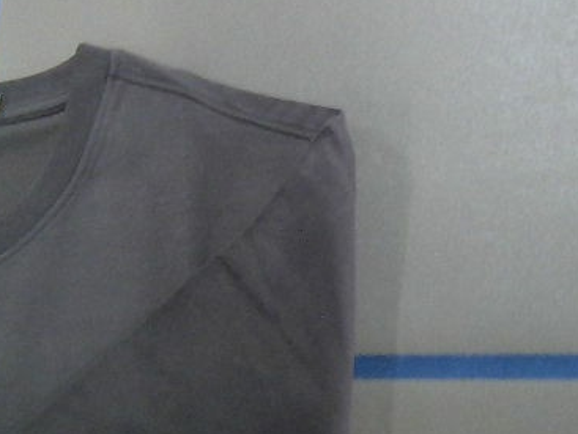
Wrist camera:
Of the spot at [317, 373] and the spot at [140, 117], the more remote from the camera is the spot at [140, 117].
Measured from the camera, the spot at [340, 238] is 308 mm away.
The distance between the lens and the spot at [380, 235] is 308 mm.
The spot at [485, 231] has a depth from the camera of 298 mm.
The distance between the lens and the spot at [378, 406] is 285 mm.
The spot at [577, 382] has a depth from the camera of 271 mm.
